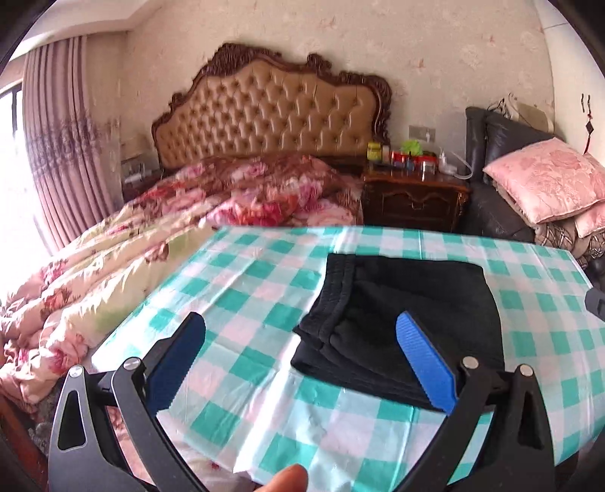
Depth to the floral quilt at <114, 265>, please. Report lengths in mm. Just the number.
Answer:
672
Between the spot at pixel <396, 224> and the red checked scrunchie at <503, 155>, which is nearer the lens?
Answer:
no red checked scrunchie visible
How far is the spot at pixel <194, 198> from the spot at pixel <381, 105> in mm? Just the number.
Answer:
1193
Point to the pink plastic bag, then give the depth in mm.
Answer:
no pink plastic bag visible
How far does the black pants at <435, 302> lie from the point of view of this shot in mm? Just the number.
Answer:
281
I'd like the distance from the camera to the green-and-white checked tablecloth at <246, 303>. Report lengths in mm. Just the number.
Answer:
441
